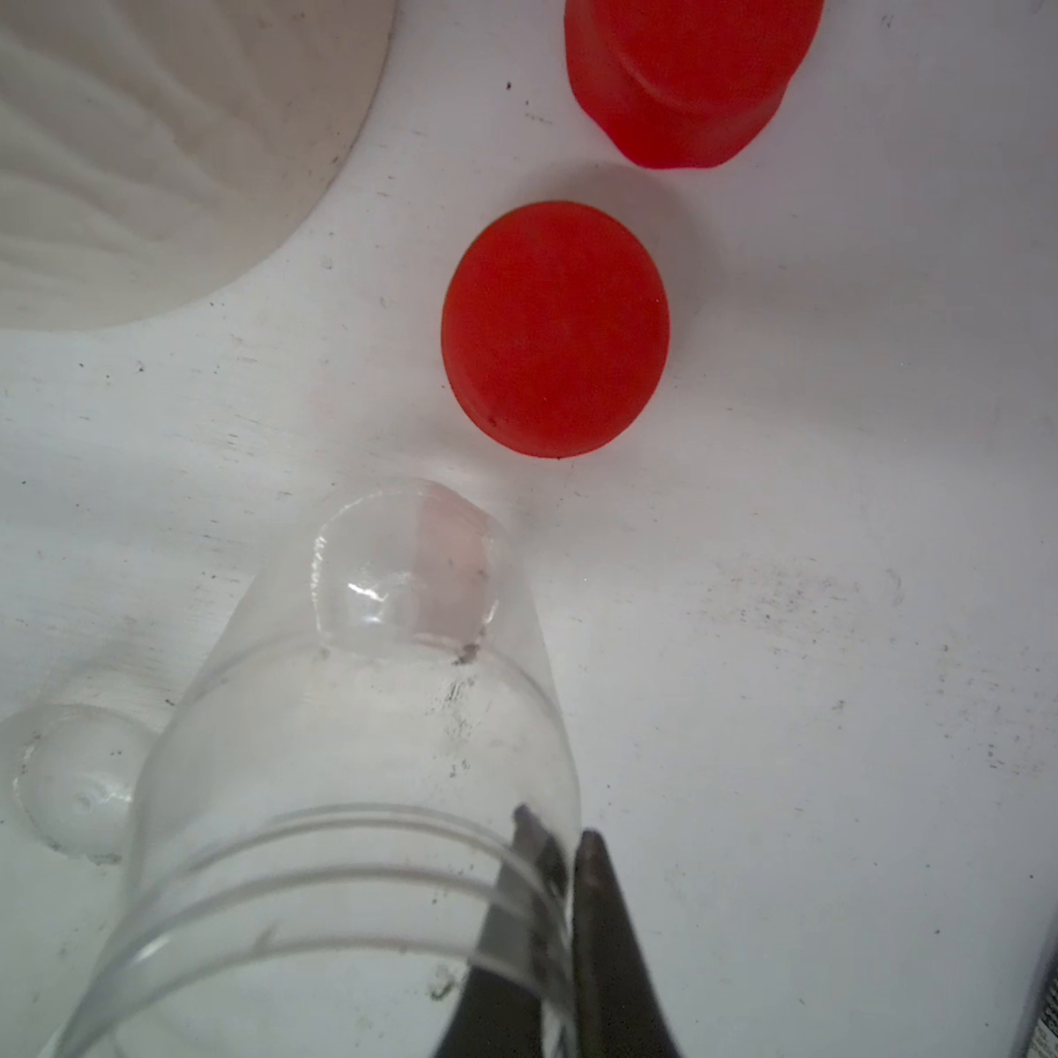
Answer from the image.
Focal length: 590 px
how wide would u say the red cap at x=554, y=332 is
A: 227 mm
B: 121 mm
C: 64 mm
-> C: 64 mm
